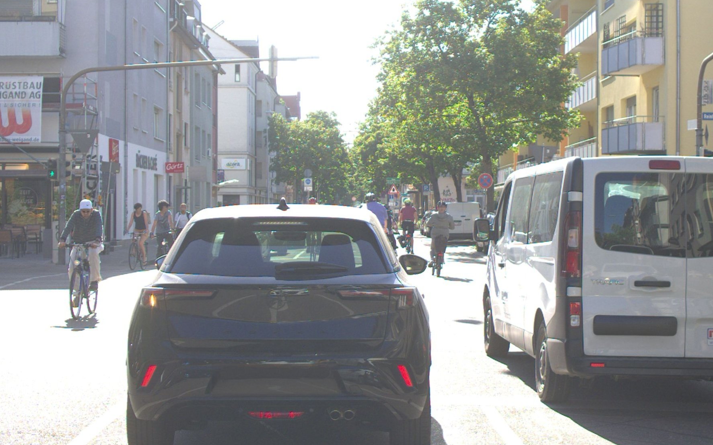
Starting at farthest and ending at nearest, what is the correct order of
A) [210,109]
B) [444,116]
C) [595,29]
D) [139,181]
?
[210,109] → [595,29] → [444,116] → [139,181]

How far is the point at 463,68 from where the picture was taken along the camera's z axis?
50.9 metres

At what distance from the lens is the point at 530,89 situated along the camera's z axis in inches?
2138

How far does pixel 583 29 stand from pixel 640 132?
20.9 meters

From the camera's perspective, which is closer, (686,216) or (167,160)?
(686,216)

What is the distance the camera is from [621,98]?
5529cm

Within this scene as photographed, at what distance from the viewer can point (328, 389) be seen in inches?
293

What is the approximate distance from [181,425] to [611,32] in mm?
51867

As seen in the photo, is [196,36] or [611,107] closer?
[611,107]

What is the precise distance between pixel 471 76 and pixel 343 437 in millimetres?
42888

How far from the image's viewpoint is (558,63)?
56.2 metres

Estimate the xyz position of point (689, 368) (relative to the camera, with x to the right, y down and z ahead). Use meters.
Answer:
(2.38, 1.04, 9.88)

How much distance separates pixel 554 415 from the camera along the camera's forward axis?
33.7ft

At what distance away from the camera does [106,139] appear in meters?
37.9

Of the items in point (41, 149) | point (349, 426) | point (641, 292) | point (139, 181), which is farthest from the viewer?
point (139, 181)

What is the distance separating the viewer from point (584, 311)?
9.93 metres

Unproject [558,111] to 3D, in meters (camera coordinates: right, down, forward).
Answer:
(8.49, -4.63, 57.99)

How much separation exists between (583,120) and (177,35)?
18099 mm

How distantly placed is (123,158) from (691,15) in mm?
19368

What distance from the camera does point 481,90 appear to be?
50816mm

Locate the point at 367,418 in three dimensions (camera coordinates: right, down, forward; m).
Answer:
(0.06, 1.06, 7.52)

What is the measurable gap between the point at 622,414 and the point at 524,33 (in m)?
42.0

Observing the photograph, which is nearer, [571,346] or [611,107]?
[571,346]
